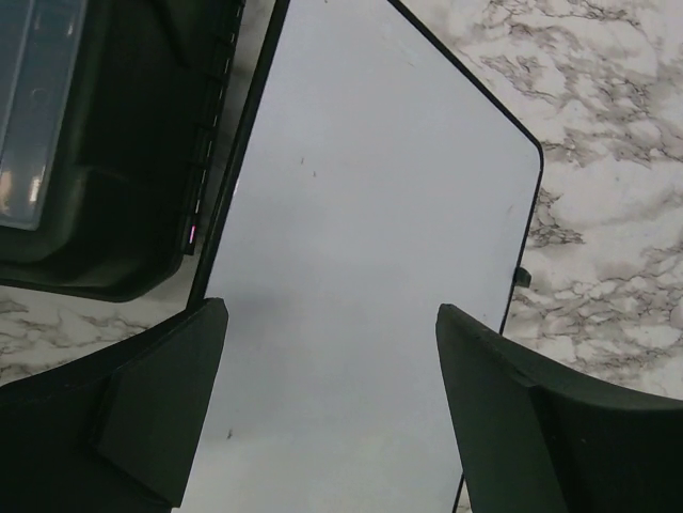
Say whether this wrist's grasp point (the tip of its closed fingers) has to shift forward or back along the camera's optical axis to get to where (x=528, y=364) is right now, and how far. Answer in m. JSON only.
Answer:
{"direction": "back", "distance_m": 0.060}

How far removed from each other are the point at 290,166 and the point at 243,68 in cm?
20.6

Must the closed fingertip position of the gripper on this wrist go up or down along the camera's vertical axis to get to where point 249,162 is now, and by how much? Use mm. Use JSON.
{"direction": "up", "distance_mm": 66}

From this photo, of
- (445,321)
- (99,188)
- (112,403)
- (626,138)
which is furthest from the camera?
(626,138)

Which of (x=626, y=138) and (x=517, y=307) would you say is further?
(x=626, y=138)

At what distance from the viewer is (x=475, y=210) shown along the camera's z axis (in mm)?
335

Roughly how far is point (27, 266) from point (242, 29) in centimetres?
30.0

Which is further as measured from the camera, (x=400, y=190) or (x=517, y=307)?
(x=517, y=307)

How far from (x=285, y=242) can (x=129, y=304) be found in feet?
0.673

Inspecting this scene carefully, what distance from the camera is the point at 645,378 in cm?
46.0

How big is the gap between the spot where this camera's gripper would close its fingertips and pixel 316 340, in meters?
0.099

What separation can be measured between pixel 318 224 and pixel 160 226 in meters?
0.090

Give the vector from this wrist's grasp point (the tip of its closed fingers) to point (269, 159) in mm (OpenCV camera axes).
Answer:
(-31, -69, 59)

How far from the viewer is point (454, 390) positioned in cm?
12.4

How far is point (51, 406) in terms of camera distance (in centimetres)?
6.3

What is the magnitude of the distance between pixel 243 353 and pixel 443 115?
0.676 ft

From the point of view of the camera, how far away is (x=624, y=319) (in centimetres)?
45.5

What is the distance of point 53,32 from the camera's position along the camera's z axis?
6.11 inches

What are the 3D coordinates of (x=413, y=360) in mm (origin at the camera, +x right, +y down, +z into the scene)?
(51, 73, 310)

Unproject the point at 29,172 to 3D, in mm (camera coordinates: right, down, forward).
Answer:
(-117, -33, 153)

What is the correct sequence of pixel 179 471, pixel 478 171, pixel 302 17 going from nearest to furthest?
1. pixel 179 471
2. pixel 302 17
3. pixel 478 171

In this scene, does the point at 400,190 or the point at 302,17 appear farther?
the point at 400,190

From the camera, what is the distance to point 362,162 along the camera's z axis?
24.8cm

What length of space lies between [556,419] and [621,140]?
501 millimetres

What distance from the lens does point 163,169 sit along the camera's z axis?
22.4cm

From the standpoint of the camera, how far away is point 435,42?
0.276 m

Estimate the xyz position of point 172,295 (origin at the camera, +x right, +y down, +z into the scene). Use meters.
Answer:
(-0.148, 0.029, 0.359)
